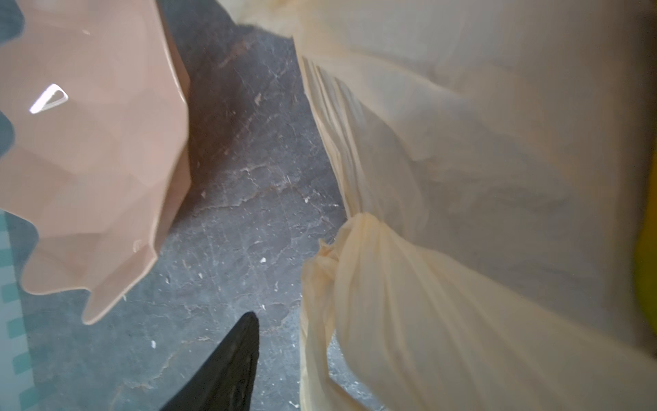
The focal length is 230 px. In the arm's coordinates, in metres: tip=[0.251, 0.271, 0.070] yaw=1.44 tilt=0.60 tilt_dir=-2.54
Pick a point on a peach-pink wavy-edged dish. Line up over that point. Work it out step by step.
Peach-pink wavy-edged dish: at (89, 142)
Where the gripper would land: (357, 277)
Gap right in the picture ≈ -0.265 m
Gap up in the picture ≈ 0.096 m
Picture right, in the arm's axes = (cos(yaw), sin(yaw)) = (cos(1.44), sin(1.44)) = (0.130, 0.991)
Picture up, in the arm's axes = (-sin(yaw), cos(yaw)) = (-0.991, 0.130)
Move = gap right * picture right + gap up * picture up = -0.265 * (0.130, 0.991) + 0.096 * (-0.991, 0.130) = (-0.130, -0.250) m
Goal = tip + move = (0.251, 0.271) + (-0.130, -0.250) = (0.121, 0.021) m
Length of the move = sqrt((-0.130)^2 + (-0.250)^2) = 0.282 m
Lined up before moving (within 0.02 m)? 0.282 >= 0.02, so no
